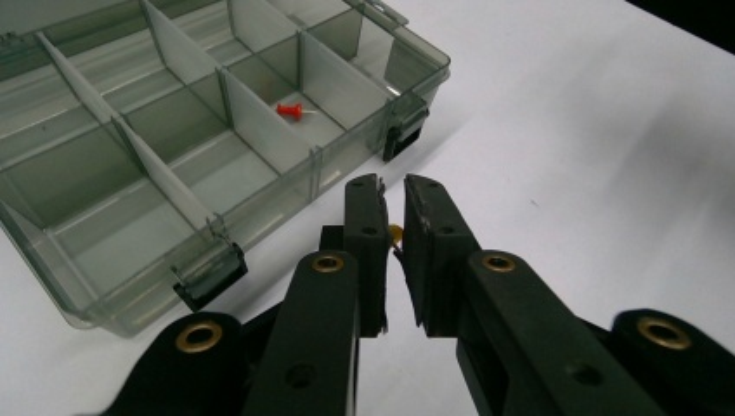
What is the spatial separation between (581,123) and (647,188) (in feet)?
0.190

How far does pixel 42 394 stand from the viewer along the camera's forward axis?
13.2 cm

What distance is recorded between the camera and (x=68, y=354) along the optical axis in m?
0.140

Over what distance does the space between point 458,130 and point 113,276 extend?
0.195 meters

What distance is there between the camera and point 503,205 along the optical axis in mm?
209

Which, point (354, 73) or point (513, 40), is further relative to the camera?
point (513, 40)

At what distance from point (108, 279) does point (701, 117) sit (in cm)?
39.4

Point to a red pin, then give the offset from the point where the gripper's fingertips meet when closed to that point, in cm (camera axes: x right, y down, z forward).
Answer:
(288, 108), offset (-5.4, -5.8, 10.0)

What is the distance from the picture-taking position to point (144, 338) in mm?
147

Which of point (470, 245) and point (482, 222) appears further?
point (482, 222)

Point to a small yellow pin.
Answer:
(396,234)

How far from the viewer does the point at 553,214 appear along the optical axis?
0.694 feet

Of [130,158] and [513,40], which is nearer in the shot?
[130,158]

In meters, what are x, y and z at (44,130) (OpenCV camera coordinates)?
(-0.160, -0.038, 0.185)

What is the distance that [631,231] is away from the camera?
0.704ft

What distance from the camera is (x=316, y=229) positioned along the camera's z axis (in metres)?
0.183

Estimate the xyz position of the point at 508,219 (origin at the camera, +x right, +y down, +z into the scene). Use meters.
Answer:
(0.077, 0.006, 0.205)

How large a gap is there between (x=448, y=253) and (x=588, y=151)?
0.735ft

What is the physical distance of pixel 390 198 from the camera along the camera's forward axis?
199mm
